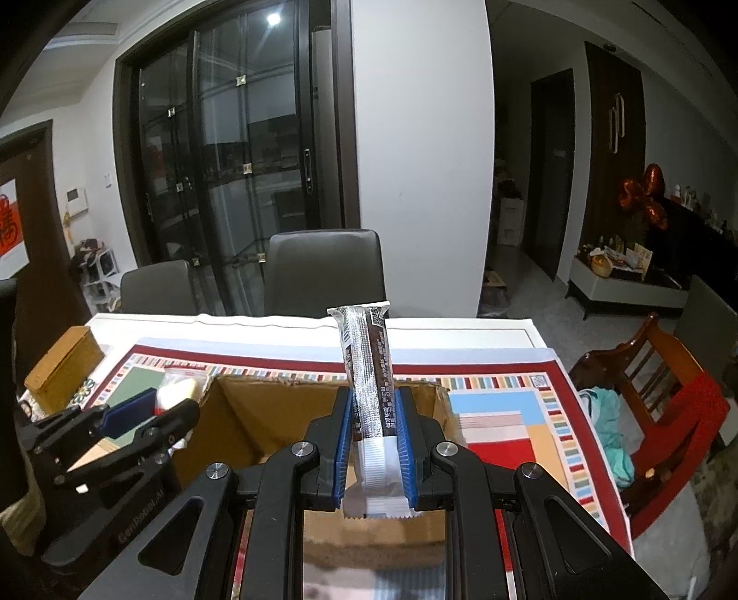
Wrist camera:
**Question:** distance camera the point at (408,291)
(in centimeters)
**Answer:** 142.2 cm or so.

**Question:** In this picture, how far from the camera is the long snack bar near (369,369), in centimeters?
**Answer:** It's roughly 12.0 cm from the lens.

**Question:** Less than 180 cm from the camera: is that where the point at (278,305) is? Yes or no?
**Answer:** Yes

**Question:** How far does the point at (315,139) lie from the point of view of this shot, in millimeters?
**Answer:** It's roughly 1129 mm from the lens.

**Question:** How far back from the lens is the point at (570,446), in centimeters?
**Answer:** Estimated at 31.0 cm.

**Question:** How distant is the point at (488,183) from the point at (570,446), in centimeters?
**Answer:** The distance is about 112.9 cm.

